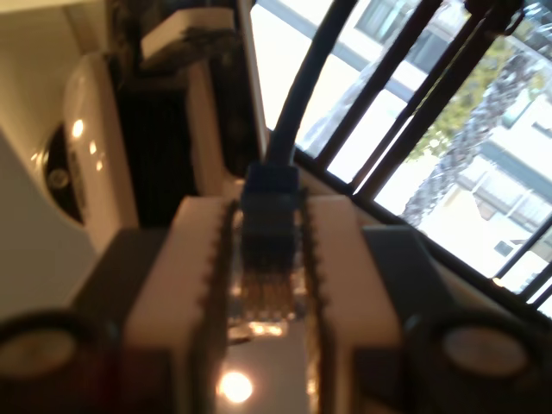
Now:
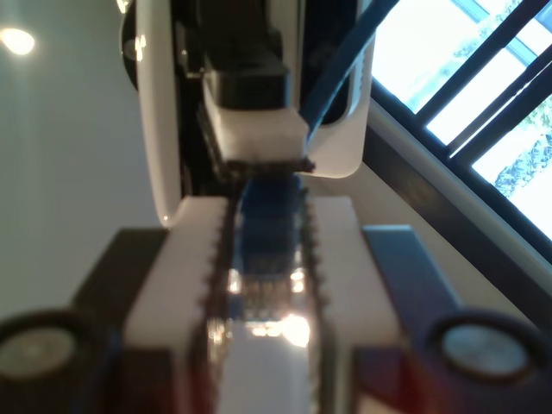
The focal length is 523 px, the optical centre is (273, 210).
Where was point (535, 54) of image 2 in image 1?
[411, 91]
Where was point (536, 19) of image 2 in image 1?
[405, 60]
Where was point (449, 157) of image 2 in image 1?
[353, 194]
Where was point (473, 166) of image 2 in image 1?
[375, 199]
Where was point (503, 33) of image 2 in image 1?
[379, 76]
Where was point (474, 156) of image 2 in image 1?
[375, 190]
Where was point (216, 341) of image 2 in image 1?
moved
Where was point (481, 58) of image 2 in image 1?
[365, 100]
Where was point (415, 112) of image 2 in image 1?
[315, 156]
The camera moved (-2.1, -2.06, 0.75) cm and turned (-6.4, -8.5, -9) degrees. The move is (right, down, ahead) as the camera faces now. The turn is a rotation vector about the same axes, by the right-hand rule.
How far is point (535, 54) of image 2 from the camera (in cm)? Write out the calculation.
Same point in image 1: (411, 91)
Lens distortion: small
With the camera's turn undone = (411, 91) rotated by (6.4, 8.5, 9) degrees = (527, 51)
Disparity in x = 527 − 535 = -8 px, too small to triangulate
Depth ≈ 241.6 cm
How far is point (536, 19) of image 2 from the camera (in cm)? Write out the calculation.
Same point in image 1: (405, 60)
Lens distortion: small
With the camera's turn undone = (405, 60) rotated by (6.4, 8.5, 9) degrees = (528, 16)
Disparity in x = 528 − 536 = -8 px, too small to triangulate
Depth ≈ 239.1 cm
